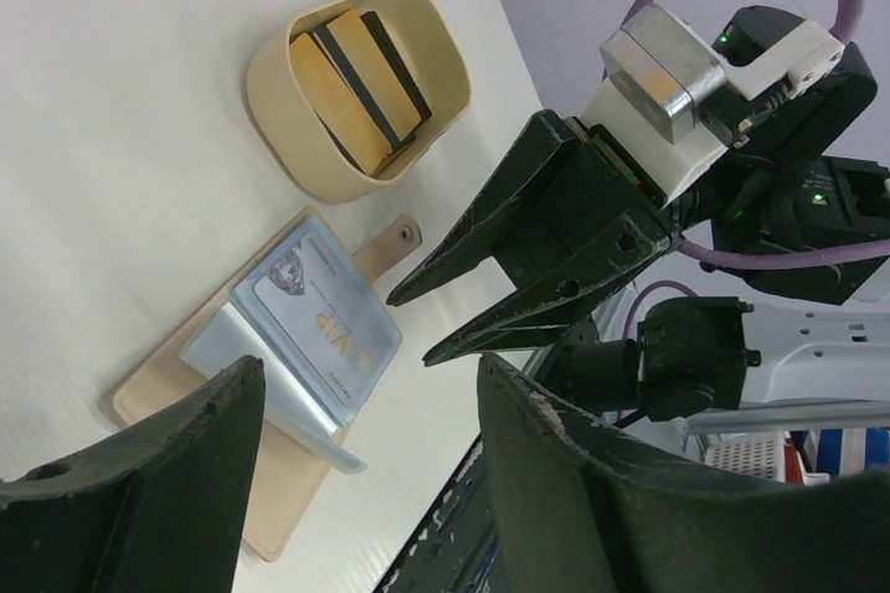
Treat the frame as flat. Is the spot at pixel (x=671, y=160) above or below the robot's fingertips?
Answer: above
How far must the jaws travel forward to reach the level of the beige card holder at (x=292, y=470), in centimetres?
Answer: 2.0
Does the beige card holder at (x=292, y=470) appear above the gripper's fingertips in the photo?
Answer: no
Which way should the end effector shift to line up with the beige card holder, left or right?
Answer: left
